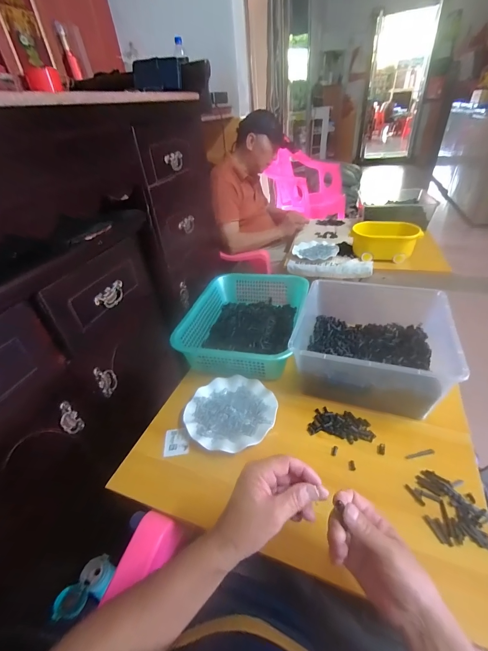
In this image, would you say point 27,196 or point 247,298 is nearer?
point 27,196

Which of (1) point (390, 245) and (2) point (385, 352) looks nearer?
(2) point (385, 352)

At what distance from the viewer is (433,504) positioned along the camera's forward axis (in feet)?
1.496

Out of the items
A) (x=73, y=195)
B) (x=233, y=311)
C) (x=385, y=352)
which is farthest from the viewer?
(x=233, y=311)

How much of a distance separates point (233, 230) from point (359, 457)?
1.056 m

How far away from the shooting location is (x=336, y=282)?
2.582ft

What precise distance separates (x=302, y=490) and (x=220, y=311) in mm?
657

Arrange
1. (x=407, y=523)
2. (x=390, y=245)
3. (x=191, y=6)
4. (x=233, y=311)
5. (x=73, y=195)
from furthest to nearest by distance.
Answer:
(x=191, y=6), (x=390, y=245), (x=233, y=311), (x=73, y=195), (x=407, y=523)

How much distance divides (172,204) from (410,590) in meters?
0.876

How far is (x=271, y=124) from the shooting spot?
1.271m

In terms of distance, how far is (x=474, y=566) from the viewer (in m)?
0.397

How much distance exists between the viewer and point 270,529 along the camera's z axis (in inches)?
12.28

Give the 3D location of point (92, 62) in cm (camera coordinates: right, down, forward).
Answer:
(-67.9, -117.4, 132.4)

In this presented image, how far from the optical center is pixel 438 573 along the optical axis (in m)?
0.403

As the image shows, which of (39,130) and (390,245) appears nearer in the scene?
(39,130)

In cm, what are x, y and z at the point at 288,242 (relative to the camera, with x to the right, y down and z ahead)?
(22.3, -42.0, 149.2)

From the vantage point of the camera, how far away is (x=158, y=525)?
18.36 inches

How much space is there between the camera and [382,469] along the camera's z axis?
1.672 feet

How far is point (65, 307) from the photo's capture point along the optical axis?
0.563m

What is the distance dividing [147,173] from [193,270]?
327mm

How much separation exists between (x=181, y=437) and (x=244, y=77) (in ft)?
6.080

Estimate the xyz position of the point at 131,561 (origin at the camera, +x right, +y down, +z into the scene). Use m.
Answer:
(-0.165, 0.345, 0.433)

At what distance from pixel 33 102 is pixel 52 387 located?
0.466 m
